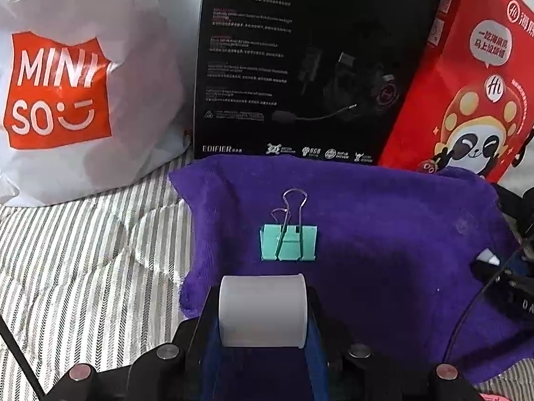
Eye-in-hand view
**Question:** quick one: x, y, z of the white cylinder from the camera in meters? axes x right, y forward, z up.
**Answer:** (-0.001, 0.099, -0.031)

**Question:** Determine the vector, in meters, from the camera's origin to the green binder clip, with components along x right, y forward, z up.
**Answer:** (0.021, 0.218, -0.017)

